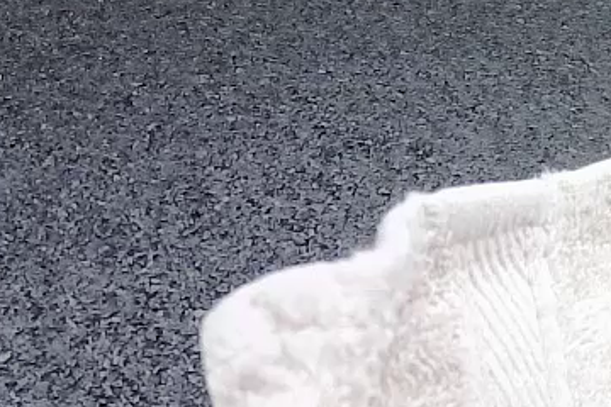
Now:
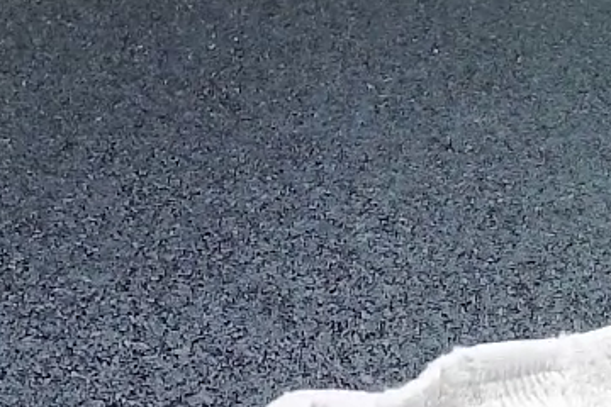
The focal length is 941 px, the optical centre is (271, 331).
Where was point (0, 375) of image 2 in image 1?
out of view
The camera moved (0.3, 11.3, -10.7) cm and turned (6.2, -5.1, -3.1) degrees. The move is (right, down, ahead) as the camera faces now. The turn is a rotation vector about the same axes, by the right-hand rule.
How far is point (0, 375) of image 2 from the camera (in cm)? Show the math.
In image 1: out of view, so can't triangulate
Estimated depth ≈ 24.4 cm
